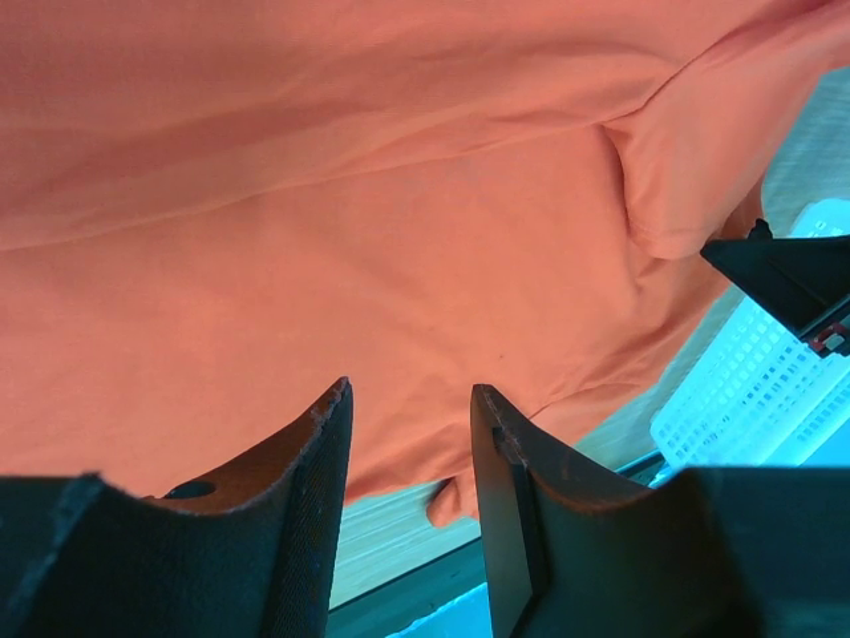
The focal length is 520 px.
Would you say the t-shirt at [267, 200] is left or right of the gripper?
Left

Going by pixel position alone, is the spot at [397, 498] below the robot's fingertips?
Yes

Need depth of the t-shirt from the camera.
17.5 centimeters

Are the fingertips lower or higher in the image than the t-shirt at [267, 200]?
Lower

